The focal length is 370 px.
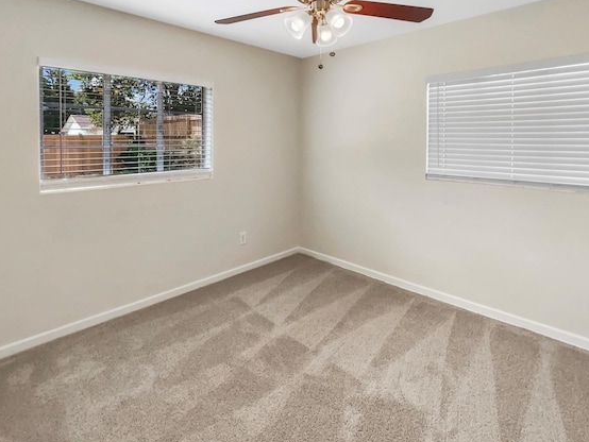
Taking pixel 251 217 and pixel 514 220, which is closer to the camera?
pixel 514 220

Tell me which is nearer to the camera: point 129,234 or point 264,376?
point 264,376

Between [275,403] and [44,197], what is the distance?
1967mm

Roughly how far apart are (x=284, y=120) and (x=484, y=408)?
10.4 feet

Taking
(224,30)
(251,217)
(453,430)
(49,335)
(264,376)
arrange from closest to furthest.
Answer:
(453,430) → (264,376) → (49,335) → (224,30) → (251,217)

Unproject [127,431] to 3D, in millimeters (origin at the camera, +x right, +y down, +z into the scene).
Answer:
(-784, 991, 1755)

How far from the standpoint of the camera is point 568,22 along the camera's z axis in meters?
2.27

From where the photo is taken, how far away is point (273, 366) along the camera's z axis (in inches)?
88.7

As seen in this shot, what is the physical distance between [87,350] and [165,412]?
3.00 ft

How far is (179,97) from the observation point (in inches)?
123

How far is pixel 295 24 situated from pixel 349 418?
76.6 inches

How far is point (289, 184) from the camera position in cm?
419

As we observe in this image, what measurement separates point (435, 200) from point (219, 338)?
80.1 inches

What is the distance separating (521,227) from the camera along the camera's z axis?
2600mm

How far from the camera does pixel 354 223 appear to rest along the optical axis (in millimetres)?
3760

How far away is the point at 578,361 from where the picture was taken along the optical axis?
225 cm

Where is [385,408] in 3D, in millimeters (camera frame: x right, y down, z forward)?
(469, 963, 1886)

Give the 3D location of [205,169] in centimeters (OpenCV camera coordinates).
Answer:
(-82, -48, 342)

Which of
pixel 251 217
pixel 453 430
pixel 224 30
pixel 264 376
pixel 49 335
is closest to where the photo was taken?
pixel 453 430

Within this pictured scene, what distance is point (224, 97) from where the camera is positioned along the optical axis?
3.40 m

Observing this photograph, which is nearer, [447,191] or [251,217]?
[447,191]

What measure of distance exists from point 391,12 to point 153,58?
6.37 feet

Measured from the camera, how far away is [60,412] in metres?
1.89
